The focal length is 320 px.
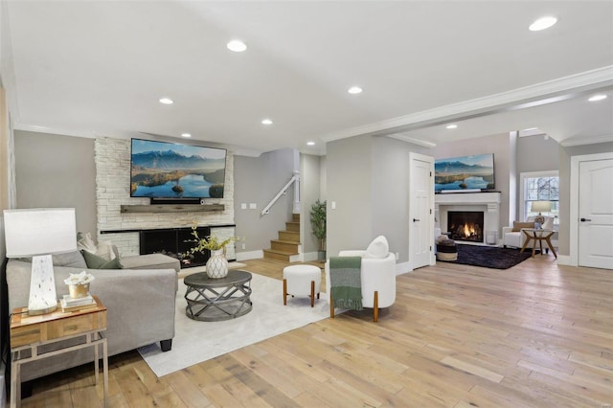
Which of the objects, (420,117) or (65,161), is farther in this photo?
(65,161)

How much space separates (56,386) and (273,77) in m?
2.98

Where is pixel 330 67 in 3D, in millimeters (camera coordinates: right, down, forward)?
(222, -1242, 2883)

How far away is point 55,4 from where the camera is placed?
1977mm

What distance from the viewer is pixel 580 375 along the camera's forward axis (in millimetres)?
2252

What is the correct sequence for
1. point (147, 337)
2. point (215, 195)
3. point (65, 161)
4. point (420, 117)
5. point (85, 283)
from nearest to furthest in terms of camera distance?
point (85, 283) → point (147, 337) → point (420, 117) → point (65, 161) → point (215, 195)

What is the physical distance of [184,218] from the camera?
20.3ft

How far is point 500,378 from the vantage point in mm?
2217

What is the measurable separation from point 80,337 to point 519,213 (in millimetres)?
10702

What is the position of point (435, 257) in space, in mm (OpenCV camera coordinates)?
(2665, 1100, 6555)

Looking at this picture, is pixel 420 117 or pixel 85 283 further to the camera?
pixel 420 117

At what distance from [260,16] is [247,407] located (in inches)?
97.8

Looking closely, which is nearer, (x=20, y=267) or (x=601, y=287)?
(x=20, y=267)

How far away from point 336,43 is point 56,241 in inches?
94.0

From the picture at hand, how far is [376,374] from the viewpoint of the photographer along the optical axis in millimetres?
2283

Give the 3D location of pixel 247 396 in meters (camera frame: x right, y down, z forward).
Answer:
(-0.38, 1.23, 2.03)

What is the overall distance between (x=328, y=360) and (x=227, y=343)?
3.01 ft

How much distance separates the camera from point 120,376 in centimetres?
226

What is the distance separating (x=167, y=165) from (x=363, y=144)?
11.3 feet

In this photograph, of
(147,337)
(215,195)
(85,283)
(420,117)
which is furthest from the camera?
(215,195)

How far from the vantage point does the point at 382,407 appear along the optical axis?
191 cm

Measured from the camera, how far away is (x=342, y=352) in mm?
2611

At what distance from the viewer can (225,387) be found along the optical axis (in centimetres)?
213
